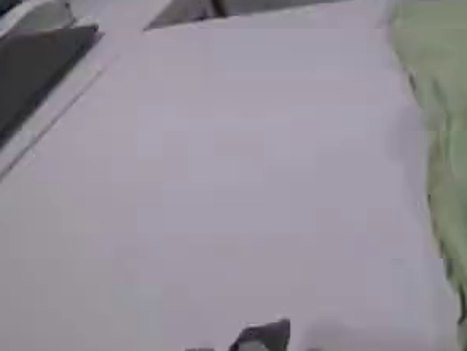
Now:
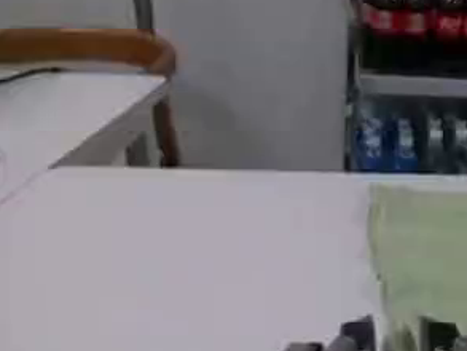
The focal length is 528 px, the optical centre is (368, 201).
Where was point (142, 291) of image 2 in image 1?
[229, 85]
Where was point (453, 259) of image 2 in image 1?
[453, 36]
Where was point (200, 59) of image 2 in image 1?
out of view
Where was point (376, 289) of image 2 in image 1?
[393, 61]
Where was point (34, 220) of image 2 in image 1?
[144, 62]
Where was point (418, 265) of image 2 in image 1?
[425, 43]
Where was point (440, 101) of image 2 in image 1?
out of view
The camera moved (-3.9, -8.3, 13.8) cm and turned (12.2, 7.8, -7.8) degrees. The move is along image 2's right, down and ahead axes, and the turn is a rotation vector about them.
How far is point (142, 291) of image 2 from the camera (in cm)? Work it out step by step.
Same point in image 1: (229, 85)
Lens distortion: small
Without the rotation = (229, 85) rotated by (-12.2, -7.8, 7.8) degrees = (164, 174)
Shift in y = 174 − 291 = -117 px
Pixels from centre = 174 − 201 = -27 px
Depth = (focal length × move down − pixels from centre × move ahead) / shift = (528 × (-8.3) − (-27) × 13.8) / (-117) = (-4382.4 − (-372.6)) / (-117) = -4009.8 / (-117) = 34.3 cm
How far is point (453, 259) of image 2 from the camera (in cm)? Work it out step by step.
Same point in image 1: (453, 36)
Lens distortion: small
Without the rotation = (453, 36) rotated by (-12.2, -7.8, 7.8) degrees = (391, 162)
Shift in y = 162 − 259 = -97 px
Pixels from centre = 162 − 201 = -39 px
Depth = (focal length × move down − pixels from centre × move ahead) / shift = (528 × (-8.3) − (-39) × 13.8) / (-97) = (-4382.4 − (-538.2)) / (-97) = -3844.2 / (-97) = 39.6 cm
